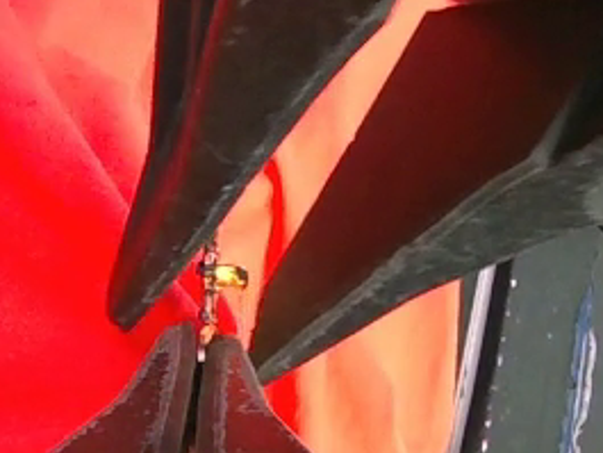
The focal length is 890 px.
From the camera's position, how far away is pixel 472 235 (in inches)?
5.04

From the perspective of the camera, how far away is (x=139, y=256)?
0.459ft

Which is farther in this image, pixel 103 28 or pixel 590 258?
pixel 590 258

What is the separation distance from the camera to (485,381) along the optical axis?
41.0cm

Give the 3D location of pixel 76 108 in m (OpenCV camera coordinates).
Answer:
(-0.069, -0.036, 0.271)

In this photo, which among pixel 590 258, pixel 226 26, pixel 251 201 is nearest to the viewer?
pixel 226 26

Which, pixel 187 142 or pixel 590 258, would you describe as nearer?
pixel 187 142

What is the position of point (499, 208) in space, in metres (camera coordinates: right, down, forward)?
(0.027, -0.002, 0.122)

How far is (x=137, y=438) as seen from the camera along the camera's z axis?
0.095 m

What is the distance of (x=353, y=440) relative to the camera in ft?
1.039

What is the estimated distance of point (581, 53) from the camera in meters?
0.117

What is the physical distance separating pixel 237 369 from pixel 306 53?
4.5cm

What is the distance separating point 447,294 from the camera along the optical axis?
14.74 inches

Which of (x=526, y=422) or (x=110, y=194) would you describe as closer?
(x=110, y=194)

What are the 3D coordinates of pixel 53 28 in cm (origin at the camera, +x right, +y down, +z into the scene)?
(-7.6, -6.1, 27.1)

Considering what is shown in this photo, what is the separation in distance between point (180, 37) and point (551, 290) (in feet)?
1.136

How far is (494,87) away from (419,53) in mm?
29

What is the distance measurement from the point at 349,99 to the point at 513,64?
8.86 inches

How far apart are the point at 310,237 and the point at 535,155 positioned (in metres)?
0.056

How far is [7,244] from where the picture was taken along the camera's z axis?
0.793 ft

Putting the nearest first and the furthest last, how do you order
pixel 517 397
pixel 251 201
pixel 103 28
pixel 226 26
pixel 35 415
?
pixel 226 26 < pixel 35 415 < pixel 103 28 < pixel 251 201 < pixel 517 397

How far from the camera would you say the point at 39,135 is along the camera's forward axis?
0.818 ft
